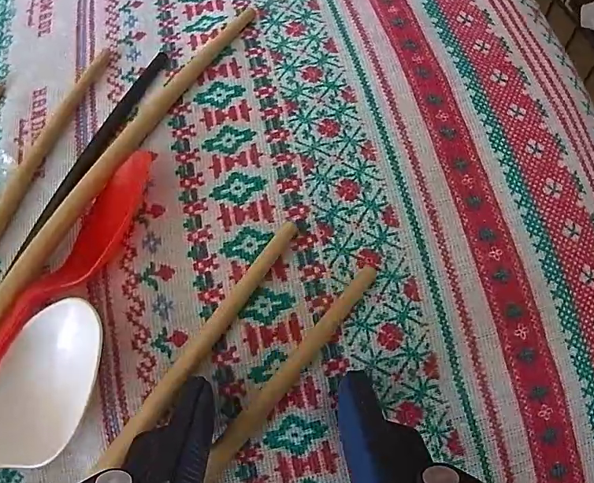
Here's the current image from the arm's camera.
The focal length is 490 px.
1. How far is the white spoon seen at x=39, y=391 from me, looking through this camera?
113 mm
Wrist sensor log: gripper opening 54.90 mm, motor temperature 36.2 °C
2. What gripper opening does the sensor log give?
54.90 mm
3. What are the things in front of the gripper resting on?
They are resting on a light cloth with red and green woven-style patterns.
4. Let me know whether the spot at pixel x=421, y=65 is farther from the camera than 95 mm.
yep
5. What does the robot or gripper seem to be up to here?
It seems to be reaching in to pick up a wooden stick from among the utensils.
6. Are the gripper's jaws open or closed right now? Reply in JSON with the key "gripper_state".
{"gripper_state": "open"}
